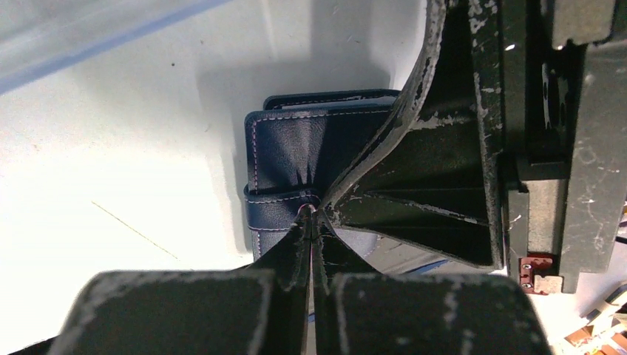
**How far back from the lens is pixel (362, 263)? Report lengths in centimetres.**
8.6 cm

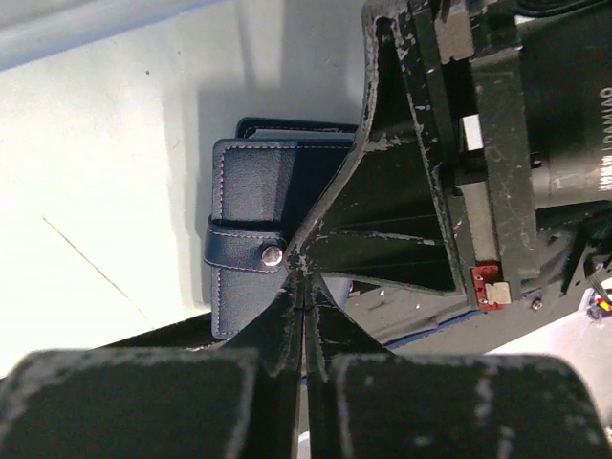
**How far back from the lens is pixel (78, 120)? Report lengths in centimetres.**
14.5 cm

